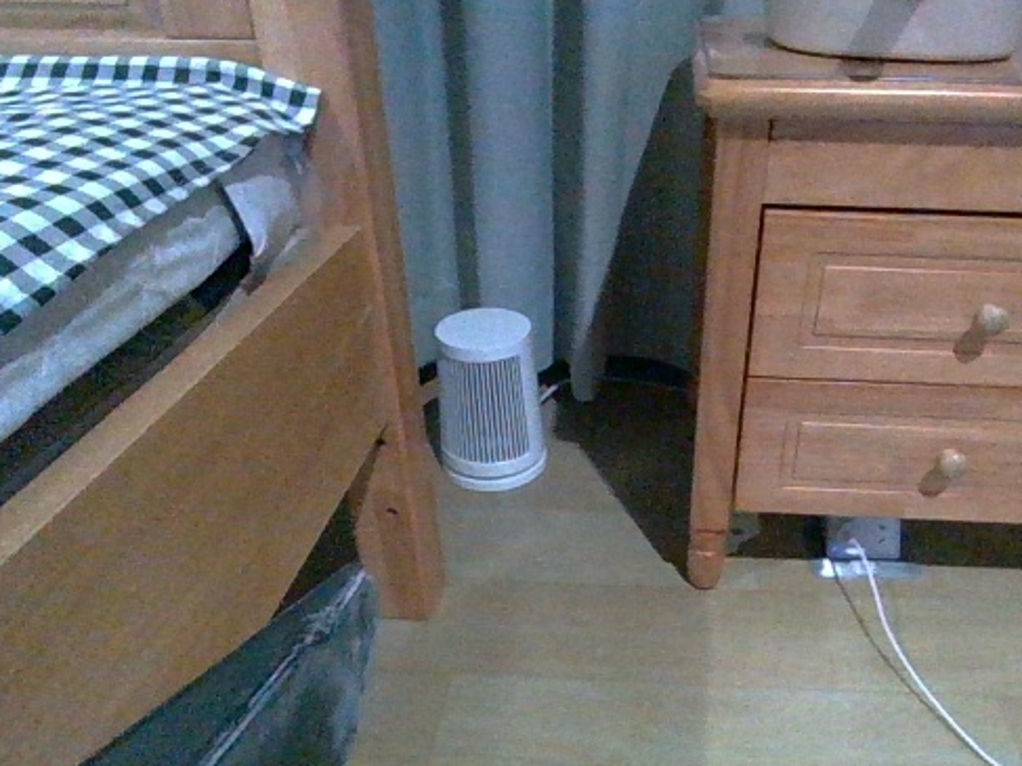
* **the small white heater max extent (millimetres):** 226
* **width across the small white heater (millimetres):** 124
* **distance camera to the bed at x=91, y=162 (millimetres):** 381
